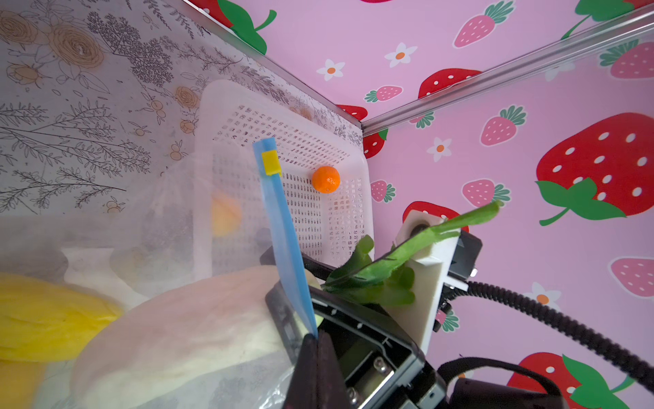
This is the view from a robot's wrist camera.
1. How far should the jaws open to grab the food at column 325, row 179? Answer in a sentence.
A grasp on the food at column 325, row 179 requires a jaw opening of about 0.058m.
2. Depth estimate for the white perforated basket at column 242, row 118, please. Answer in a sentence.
The z-distance from the camera to the white perforated basket at column 242, row 118 is 0.303m.
